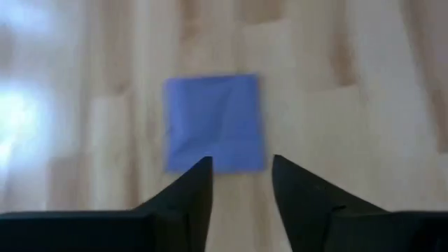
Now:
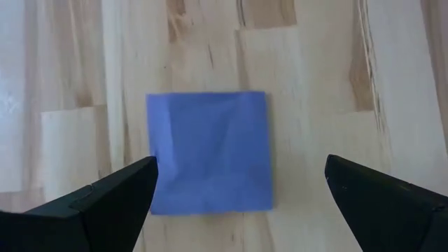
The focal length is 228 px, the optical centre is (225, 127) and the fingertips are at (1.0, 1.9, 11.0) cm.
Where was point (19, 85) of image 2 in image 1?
[77, 80]
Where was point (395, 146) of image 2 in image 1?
[375, 115]
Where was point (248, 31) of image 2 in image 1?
[243, 27]
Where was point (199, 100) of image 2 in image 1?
[204, 83]
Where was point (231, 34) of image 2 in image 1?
[230, 31]
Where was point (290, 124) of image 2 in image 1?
[278, 99]
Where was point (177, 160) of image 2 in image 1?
[187, 129]
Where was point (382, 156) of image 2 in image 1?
[363, 123]
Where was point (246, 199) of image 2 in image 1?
[241, 160]
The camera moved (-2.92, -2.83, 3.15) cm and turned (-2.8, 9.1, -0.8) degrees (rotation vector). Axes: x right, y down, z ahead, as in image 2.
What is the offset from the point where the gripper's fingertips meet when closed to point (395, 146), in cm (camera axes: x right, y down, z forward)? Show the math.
In image 1: (375, 115)
Lens distortion: small
Without the rotation = (375, 115) rotated by (2.8, -9.1, 0.8) degrees = (328, 107)
Parallax in x = 328 - 395 = -67 px
Pixels from centre = 328 - 225 = 103 px
Depth = (focal length * move right - pixels from centre * move ahead) / parallax = (228 * (-2.92) - 103 * 3.15) / (-67) = (-665.76 - 324.45) / (-67) = -990.21 / (-67) = 14.8 cm
Right of the camera: about 11.2 cm
Down from the camera: about 1.2 cm
Offset = (right, down, depth) - fingertips = (11.2, 1.2, 14.8) - (1.0, 1.9, 11.0) = (10.2, -0.7, 3.8) cm
Would closing now pinch that exact spot? no
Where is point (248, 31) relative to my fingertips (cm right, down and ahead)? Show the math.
In image 1: (243, 27)
Lens distortion: small
Without the rotation = (243, 27) rotated by (2.8, -9.1, 0.8) degrees = (208, 13)
Parallax in x = 208 - 248 = -40 px
Pixels from centre = 208 - 225 = -17 px
Depth = (focal length * move right - pixels from centre * move ahead) / parallax = (228 * (-2.92) - (-17) * 3.15) / (-40) = (-665.76 - (-53.55)) / (-40) = -612.21 / (-40) = 15.3 cm
Right of the camera: about 1.5 cm
Down from the camera: about -6.6 cm
Offset = (right, down, depth) - fingertips = (1.5, -6.6, 15.3) - (1.0, 1.9, 11.0) = (0.5, -8.5, 4.3) cm
Would closing now pinch that exact spot? no
